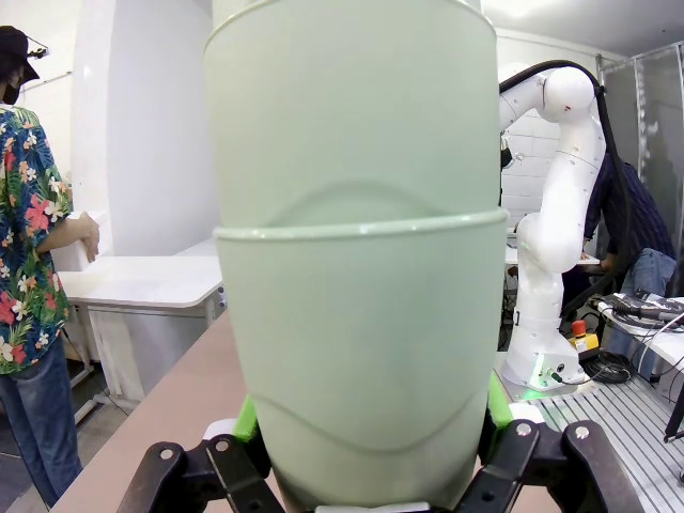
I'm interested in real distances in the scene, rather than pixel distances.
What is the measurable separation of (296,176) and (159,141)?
2.546 metres

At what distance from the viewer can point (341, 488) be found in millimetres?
82

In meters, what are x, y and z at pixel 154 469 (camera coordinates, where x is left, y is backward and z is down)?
(0.045, -0.077, 0.050)

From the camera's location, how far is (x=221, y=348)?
761 mm

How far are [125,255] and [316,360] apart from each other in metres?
2.111

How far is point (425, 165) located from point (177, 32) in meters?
2.956

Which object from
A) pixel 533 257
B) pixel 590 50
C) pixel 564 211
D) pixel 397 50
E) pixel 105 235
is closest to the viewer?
pixel 397 50

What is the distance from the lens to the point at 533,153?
3.356 m

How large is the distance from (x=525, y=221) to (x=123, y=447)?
0.887m

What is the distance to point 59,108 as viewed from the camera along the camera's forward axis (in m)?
2.568

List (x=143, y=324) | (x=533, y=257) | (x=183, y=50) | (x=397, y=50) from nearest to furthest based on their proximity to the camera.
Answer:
(x=397, y=50)
(x=533, y=257)
(x=143, y=324)
(x=183, y=50)

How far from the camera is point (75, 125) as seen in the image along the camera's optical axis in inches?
61.69

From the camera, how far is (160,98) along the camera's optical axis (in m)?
2.154

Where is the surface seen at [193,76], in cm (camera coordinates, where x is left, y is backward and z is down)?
(116.5, -263.5, -146.3)

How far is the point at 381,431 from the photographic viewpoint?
77 mm

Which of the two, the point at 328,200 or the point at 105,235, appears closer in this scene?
the point at 328,200

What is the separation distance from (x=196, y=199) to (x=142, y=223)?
0.781 m

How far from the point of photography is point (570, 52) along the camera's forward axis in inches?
124.93

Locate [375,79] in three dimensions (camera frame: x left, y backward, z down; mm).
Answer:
(-6, -62, -32)

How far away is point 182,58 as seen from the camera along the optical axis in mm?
2382

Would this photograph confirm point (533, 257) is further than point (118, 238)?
No

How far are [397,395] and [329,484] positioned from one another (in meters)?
0.031
